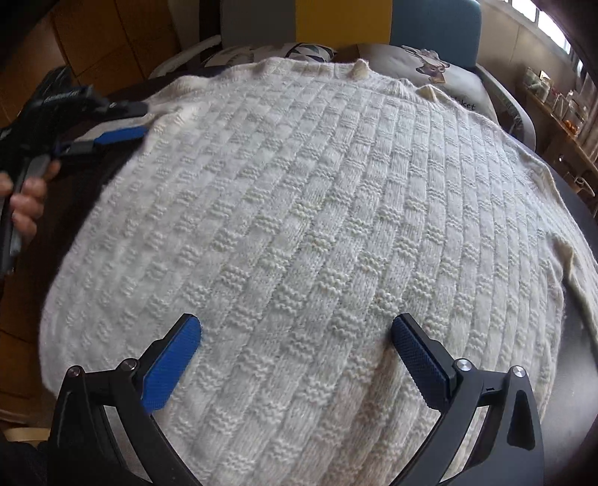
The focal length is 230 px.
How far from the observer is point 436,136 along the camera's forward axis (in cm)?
17.2

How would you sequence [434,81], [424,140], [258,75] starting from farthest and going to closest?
[434,81]
[258,75]
[424,140]

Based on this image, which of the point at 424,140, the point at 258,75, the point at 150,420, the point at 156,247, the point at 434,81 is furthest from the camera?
the point at 434,81

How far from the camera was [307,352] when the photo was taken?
0.104m

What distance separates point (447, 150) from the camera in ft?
0.535

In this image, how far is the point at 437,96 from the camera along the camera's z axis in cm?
20.6

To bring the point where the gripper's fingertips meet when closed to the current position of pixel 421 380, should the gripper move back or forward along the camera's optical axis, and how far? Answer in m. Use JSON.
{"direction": "back", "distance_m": 0.056}

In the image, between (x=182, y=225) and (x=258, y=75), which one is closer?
(x=182, y=225)

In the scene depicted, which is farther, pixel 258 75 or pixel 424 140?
pixel 258 75

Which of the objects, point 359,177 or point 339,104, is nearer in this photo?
point 359,177

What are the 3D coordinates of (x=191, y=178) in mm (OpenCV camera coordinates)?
(-80, -55, 161)

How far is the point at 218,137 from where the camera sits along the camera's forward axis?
0.601 feet

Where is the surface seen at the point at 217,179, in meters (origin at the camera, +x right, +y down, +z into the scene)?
(-0.057, -0.052, 0.158)

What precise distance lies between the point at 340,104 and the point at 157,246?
20.8 centimetres

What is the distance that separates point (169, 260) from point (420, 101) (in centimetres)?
30.0

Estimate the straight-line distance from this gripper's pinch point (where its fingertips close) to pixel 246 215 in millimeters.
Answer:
66

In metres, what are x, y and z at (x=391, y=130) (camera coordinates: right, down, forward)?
(0.089, -0.108, 0.175)

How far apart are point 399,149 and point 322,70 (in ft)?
0.595

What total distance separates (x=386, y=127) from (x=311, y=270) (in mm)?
154

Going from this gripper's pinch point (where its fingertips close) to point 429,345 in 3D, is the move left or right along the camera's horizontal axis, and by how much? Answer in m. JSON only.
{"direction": "right", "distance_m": 0.054}

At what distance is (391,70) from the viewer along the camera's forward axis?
0.505 m

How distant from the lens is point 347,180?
0.493 ft

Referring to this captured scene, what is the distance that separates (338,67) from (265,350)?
33.7 centimetres

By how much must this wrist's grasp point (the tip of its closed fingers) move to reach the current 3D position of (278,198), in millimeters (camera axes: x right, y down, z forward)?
(-11, -69, 17)

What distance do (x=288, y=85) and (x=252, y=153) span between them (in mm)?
130

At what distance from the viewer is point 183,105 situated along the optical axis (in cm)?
20.9

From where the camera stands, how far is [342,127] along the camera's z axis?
0.178 m
